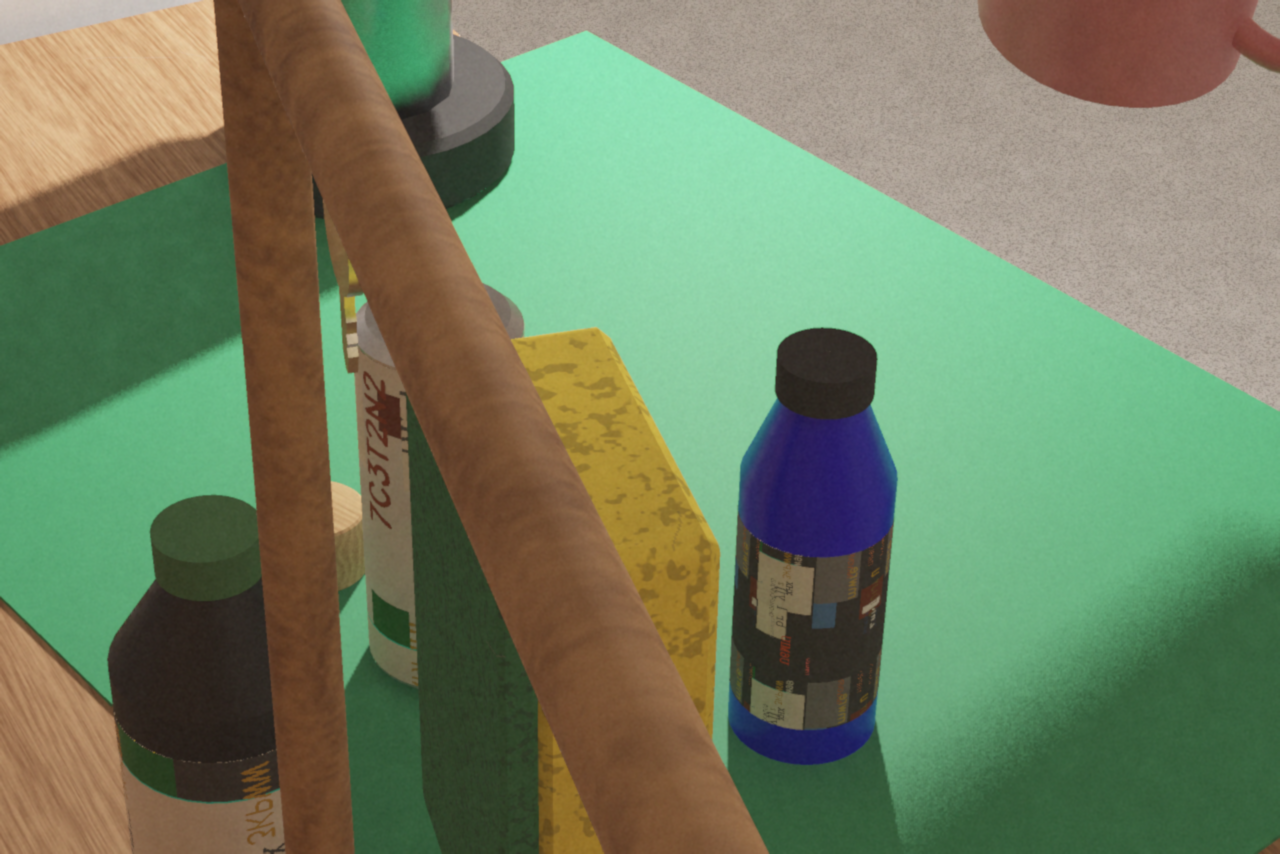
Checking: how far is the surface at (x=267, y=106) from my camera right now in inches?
about 19.9 inches

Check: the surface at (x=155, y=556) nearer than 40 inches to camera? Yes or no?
yes

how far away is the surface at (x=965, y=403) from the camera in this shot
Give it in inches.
about 39.1 inches

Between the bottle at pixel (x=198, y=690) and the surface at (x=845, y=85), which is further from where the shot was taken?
the surface at (x=845, y=85)

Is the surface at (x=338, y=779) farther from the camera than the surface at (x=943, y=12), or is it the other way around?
the surface at (x=943, y=12)

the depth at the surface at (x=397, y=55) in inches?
about 42.6 inches

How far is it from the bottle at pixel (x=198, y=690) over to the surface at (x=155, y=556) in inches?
about 1.5 inches

